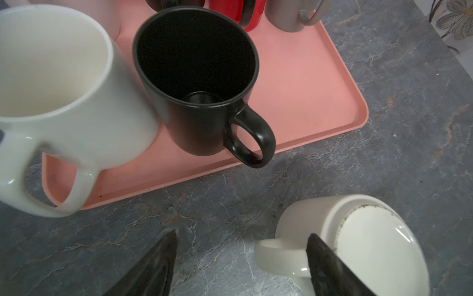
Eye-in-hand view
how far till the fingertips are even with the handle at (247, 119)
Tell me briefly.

54 mm along the approach axis.

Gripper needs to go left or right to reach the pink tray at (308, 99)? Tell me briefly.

I'm going with right.

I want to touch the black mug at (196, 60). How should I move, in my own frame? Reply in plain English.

41 mm to the left, 86 mm up and 113 mm forward in the hand's frame.

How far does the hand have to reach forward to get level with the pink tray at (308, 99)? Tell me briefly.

180 mm.

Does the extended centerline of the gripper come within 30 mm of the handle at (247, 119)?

no

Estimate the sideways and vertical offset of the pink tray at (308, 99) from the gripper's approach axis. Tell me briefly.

It's 99 mm to the right and 37 mm up.

